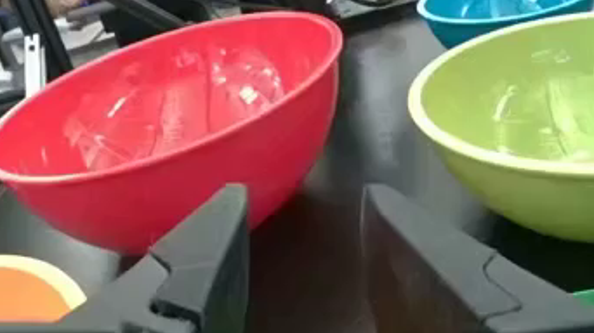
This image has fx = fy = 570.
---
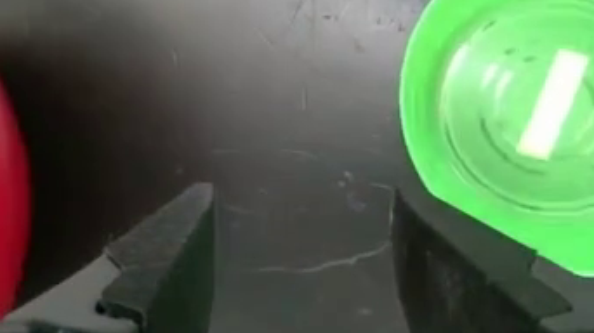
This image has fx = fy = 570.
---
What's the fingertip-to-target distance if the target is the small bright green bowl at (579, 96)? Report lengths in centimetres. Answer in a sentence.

I'd put it at 16.2 cm.

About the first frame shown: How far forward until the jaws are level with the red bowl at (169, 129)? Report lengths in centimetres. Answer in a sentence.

The red bowl at (169, 129) is 31.8 cm ahead.

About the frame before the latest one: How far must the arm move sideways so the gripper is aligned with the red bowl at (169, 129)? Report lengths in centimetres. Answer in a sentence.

My estimate is 6.9 cm to the left.

